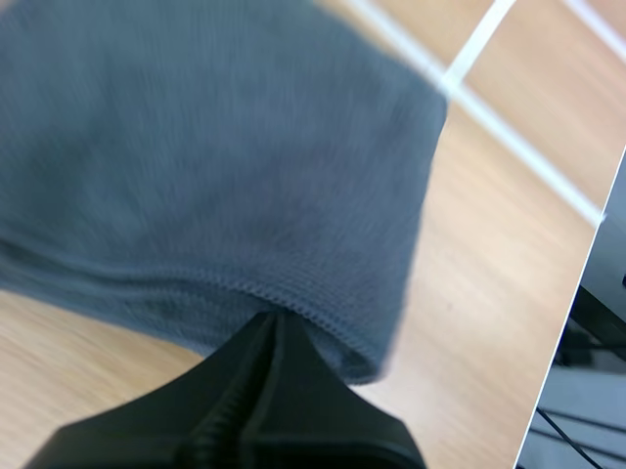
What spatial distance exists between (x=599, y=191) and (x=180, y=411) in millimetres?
298

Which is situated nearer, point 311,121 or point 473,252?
point 311,121

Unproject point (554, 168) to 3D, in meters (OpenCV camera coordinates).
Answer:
(0.153, -0.042, 0.247)

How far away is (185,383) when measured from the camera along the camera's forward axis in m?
0.072

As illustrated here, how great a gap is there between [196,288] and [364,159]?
87 millimetres

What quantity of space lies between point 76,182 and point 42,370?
68 mm

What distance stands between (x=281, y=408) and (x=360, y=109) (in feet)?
0.468

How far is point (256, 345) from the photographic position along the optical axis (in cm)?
9.5

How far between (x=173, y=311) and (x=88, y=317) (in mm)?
31

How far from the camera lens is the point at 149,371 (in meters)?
0.144

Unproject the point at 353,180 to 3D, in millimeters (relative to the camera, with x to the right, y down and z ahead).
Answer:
(14, -22, 161)

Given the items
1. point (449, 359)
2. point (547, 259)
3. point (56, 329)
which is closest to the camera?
point (56, 329)

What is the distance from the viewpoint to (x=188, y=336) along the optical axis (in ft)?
0.454

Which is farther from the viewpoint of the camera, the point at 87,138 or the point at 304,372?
the point at 87,138

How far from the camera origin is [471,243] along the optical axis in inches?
8.30

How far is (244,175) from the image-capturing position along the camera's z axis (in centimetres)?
15.3

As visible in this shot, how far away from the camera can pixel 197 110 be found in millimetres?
154

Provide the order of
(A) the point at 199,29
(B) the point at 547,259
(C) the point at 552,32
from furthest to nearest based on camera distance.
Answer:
1. (C) the point at 552,32
2. (B) the point at 547,259
3. (A) the point at 199,29

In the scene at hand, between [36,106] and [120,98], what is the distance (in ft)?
0.092

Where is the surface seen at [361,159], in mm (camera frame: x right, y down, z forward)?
(18, -31, 165)

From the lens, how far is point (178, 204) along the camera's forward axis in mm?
144

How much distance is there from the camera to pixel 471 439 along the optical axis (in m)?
0.190

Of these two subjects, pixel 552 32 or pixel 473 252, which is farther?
pixel 552 32
